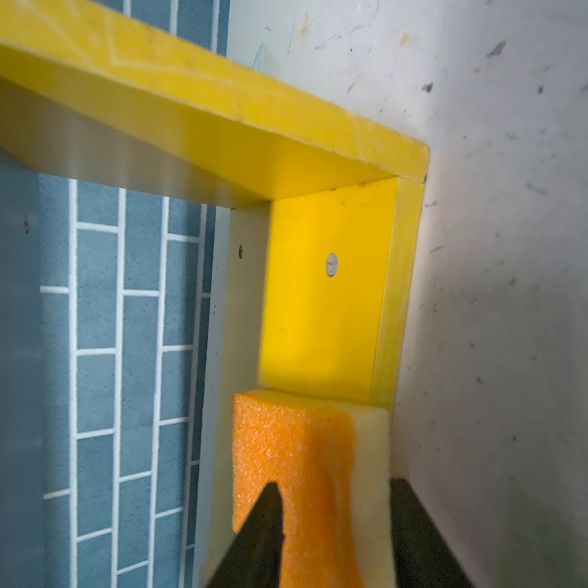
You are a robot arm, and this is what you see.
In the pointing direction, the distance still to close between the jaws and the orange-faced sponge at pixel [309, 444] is 14 mm.
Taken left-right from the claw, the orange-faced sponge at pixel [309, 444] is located 6 mm to the left.
